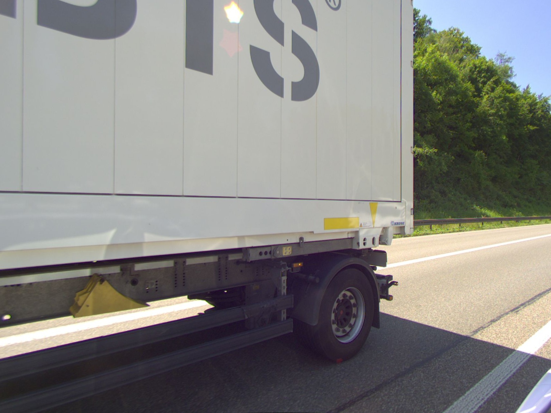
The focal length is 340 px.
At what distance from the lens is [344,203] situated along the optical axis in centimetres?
320

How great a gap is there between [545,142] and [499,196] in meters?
35.5

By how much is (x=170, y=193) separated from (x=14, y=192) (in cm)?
76

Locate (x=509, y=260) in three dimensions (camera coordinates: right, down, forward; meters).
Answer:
(6.49, 1.43, 9.32)

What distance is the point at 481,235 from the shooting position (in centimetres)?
1711

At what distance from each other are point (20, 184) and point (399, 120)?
3.43m

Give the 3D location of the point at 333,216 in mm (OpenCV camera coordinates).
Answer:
(527, 90, 3078)

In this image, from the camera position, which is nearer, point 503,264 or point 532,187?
point 503,264

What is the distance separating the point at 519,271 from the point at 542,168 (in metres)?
72.5

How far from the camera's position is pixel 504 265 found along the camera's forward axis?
8.48 m

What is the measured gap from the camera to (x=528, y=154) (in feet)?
207

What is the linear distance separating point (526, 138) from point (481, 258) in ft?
195

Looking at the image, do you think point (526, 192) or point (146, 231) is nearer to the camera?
point (146, 231)

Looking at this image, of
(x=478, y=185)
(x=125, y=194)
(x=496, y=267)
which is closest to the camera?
(x=125, y=194)

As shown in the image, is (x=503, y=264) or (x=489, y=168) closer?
(x=503, y=264)

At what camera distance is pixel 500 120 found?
46.8m

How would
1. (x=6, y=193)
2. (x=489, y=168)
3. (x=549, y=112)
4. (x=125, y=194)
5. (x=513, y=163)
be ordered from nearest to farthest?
(x=6, y=193) < (x=125, y=194) < (x=489, y=168) < (x=513, y=163) < (x=549, y=112)

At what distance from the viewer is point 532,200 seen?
50.6 meters

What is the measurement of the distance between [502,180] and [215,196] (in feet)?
196

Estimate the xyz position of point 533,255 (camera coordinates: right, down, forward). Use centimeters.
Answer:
(787, 144, 1025)

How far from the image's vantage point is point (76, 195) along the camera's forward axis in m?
1.81

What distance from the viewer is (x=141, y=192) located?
2019 mm

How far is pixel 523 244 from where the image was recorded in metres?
13.1
